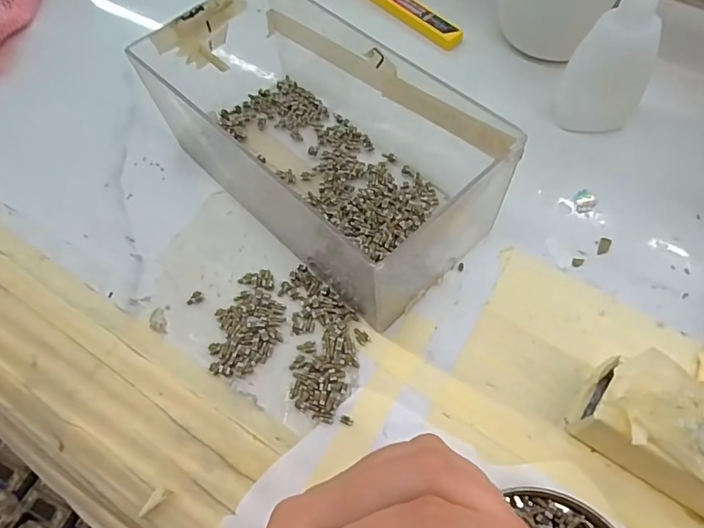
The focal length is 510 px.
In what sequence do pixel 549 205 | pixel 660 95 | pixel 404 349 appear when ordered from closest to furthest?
pixel 404 349 → pixel 549 205 → pixel 660 95

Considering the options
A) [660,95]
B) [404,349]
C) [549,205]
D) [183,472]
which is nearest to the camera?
[183,472]

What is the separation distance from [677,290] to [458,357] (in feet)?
0.375

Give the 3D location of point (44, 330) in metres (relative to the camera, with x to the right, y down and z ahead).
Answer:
(-0.150, 0.033, 0.250)

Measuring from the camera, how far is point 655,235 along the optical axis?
26.0 centimetres

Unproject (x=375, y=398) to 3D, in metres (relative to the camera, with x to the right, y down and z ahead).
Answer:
(0.011, 0.061, 0.229)

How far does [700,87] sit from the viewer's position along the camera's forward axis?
11.97 inches

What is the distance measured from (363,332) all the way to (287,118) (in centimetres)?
14.7

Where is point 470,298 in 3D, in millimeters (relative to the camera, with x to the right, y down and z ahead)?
(59, 17, 250)

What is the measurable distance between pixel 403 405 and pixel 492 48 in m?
0.245

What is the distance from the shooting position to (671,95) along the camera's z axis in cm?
30.2

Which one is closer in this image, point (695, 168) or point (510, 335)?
point (510, 335)

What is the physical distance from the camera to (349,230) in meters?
0.262

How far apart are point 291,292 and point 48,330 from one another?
0.120 m

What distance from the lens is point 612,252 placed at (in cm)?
25.7

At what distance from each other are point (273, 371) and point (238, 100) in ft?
0.576

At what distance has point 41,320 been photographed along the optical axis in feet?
0.831

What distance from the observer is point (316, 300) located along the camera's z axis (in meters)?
0.251

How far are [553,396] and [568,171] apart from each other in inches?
5.14

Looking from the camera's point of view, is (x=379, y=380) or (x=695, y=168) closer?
(x=379, y=380)

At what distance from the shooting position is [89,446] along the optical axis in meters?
0.222

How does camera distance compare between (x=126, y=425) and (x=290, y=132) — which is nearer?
(x=126, y=425)

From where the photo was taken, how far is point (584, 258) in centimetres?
25.7
